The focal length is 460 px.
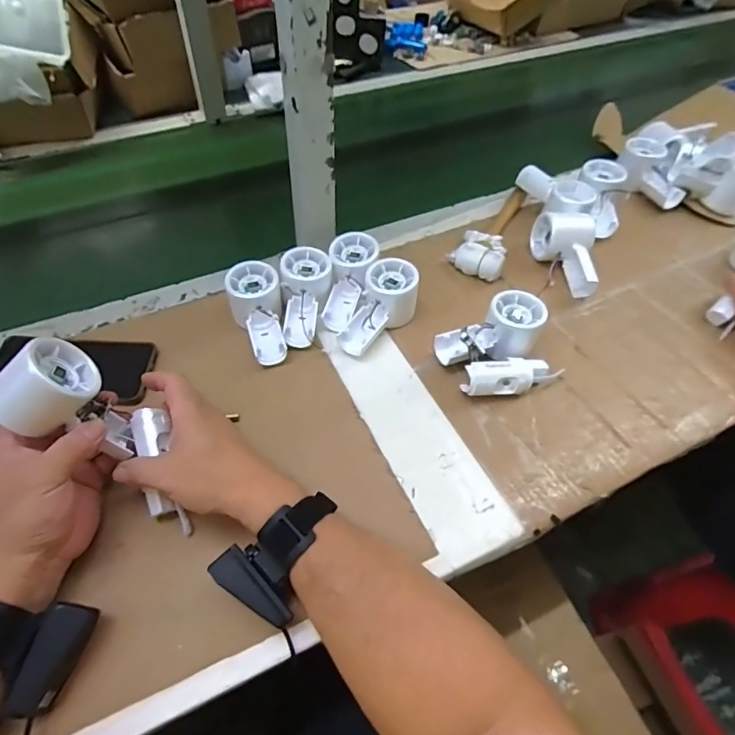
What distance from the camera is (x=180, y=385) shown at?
1.240ft

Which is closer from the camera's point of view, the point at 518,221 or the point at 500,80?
the point at 518,221

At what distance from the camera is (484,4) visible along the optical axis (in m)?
1.113

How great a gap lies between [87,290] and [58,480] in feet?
2.555

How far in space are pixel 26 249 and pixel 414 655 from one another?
89.8 centimetres

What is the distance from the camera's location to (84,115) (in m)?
0.785

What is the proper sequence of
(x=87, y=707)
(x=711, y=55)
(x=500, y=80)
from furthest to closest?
(x=711, y=55) → (x=500, y=80) → (x=87, y=707)

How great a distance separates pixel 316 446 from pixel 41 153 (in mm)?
754

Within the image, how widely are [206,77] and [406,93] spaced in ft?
1.551

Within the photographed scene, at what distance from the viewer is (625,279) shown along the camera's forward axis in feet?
2.057

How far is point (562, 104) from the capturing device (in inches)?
52.89

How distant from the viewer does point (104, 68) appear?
88.8 cm

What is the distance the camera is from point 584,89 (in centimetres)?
135.5

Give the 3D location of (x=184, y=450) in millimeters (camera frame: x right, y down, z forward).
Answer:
(-147, 68, 357)

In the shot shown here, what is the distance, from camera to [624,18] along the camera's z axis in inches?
51.67

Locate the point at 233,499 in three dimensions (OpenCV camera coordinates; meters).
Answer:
(-0.106, 0.104, 0.351)

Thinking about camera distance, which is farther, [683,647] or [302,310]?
[683,647]

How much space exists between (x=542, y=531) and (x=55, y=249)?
0.931m

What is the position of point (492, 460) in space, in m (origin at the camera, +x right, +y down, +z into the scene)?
(0.119, 0.092, 0.452)

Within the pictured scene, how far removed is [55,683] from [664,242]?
828mm

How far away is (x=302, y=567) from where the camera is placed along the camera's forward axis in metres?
0.322

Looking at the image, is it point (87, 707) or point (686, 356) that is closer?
point (87, 707)

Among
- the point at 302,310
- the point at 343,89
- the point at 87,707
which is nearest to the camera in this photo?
the point at 87,707
